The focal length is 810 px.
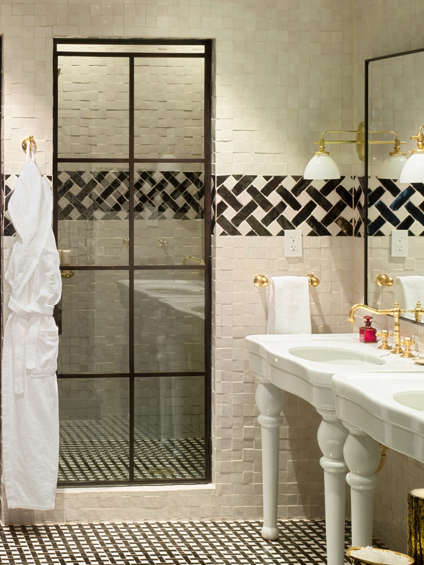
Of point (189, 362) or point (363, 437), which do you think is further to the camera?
point (189, 362)

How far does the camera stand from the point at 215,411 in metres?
3.97

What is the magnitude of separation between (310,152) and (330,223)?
0.36 m

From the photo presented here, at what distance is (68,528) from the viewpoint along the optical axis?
150 inches

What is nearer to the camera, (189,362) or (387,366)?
(387,366)

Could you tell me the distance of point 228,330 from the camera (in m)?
3.94

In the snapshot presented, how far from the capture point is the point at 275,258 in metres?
3.96

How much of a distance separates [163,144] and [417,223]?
1.33 meters

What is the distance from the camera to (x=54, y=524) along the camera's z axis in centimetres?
385

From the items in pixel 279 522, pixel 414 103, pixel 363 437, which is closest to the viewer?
pixel 363 437

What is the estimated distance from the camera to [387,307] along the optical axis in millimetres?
3660

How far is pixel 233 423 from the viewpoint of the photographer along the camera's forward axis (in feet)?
13.0

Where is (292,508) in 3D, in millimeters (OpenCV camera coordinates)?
(401, 1119, 4010)

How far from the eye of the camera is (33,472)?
374 centimetres

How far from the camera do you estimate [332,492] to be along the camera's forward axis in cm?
296

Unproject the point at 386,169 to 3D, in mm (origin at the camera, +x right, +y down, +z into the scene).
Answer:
(767, -497, 3589)

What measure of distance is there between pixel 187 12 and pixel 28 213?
1.21 meters

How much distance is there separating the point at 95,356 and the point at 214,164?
1.09 m

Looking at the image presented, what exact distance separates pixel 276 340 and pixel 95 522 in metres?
1.25

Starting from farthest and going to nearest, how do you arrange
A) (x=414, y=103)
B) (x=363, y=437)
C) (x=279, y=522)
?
1. (x=279, y=522)
2. (x=414, y=103)
3. (x=363, y=437)

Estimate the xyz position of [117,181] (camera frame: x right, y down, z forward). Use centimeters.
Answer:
(-46, -49, 396)

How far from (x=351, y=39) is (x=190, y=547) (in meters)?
2.52
